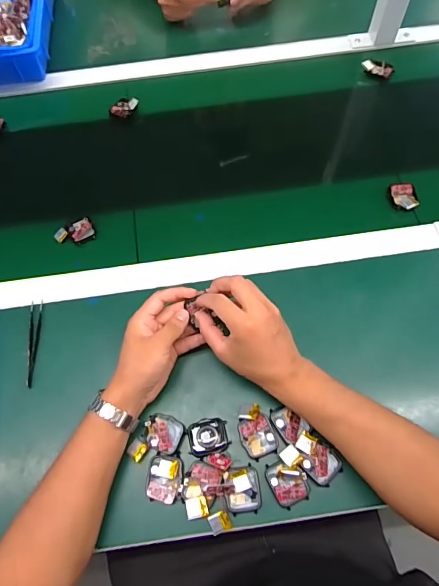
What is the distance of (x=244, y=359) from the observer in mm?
414

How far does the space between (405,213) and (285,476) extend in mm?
404

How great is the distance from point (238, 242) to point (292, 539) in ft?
1.490

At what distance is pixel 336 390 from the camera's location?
413mm

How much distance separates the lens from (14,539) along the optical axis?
1.197 feet

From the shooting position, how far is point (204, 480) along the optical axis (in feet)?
1.407

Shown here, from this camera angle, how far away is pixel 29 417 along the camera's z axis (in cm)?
46.7

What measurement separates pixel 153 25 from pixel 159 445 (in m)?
0.797

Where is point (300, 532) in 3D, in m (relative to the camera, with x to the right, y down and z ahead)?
(0.117, 0.347, 0.575)

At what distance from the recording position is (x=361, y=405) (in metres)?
0.405

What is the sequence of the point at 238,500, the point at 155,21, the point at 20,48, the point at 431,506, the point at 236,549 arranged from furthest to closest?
the point at 155,21 > the point at 20,48 > the point at 236,549 > the point at 238,500 > the point at 431,506

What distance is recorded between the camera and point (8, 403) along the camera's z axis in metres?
0.465

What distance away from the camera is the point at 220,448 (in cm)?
44.7

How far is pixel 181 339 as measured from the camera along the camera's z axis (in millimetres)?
477

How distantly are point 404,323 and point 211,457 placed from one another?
290mm

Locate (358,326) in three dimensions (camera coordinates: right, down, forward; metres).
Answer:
(0.177, 0.043, 0.508)

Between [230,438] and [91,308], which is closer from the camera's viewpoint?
[230,438]

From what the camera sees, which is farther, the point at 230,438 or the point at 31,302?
the point at 31,302

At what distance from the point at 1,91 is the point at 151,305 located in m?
0.570

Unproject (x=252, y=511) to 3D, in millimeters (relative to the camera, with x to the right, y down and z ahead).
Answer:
(35, 231, 417)

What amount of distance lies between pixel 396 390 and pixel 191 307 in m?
0.261

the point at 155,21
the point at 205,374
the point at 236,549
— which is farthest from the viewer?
the point at 155,21

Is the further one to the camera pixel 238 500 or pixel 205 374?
pixel 205 374
